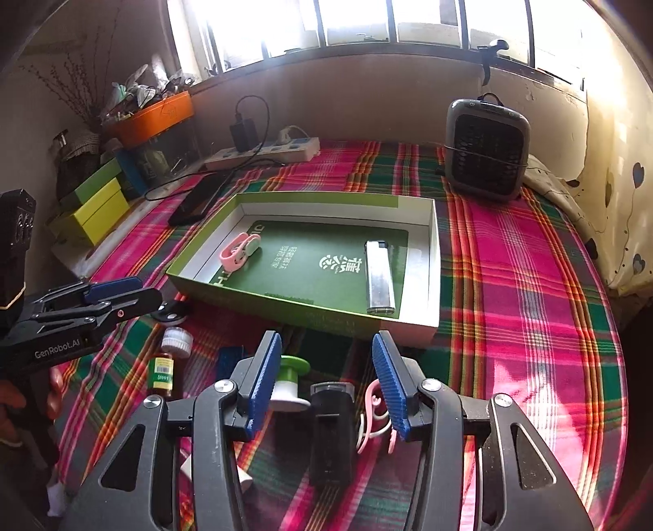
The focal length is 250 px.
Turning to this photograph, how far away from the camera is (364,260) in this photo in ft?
0.777

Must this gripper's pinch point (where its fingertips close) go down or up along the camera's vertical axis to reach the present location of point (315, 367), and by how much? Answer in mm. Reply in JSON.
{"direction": "down", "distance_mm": 32}

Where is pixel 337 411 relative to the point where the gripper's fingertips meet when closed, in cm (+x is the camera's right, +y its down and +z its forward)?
(0.7, 4.4, 0.3)

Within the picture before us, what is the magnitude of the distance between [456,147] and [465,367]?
10.61 inches

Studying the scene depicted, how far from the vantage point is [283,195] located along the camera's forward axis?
0.942ft

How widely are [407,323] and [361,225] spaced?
0.506 ft

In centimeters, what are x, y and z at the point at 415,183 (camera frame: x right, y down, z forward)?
(12.9, -12.9, 32.6)

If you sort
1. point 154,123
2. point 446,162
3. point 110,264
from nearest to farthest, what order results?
point 446,162, point 110,264, point 154,123

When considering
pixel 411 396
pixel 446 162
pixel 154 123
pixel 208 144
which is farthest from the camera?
pixel 208 144

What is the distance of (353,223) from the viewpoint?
281 millimetres

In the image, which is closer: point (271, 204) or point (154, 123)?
point (271, 204)

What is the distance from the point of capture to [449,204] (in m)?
0.288

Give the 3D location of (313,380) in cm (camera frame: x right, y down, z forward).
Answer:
(-0.8, 7.6, 16.9)

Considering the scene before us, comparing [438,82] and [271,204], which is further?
[438,82]

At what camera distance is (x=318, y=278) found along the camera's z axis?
230 mm

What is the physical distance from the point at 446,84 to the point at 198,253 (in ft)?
1.639

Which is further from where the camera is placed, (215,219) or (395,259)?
(215,219)

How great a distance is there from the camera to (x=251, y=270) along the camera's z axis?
0.817 feet

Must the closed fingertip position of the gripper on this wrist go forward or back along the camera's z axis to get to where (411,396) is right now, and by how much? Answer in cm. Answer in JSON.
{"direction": "back", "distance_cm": 5.6}

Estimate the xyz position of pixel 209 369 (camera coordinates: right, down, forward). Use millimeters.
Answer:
(-96, 79, 183)

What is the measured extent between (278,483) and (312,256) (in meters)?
0.202

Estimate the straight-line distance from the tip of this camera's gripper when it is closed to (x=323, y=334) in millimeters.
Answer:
64

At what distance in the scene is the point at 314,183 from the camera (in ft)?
1.198

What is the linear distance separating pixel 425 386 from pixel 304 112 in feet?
1.837

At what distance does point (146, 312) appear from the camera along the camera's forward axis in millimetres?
148

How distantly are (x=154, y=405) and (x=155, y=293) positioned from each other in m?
0.120

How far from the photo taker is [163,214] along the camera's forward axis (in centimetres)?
39.4
